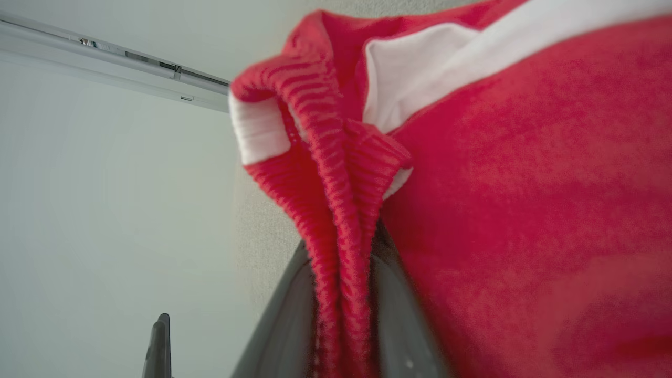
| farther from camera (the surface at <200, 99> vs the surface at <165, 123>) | surface at <200, 99> |
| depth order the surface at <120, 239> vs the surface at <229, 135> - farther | surface at <229, 135> |
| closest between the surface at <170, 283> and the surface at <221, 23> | surface at <170, 283> |
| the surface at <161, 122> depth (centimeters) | 69.2 |
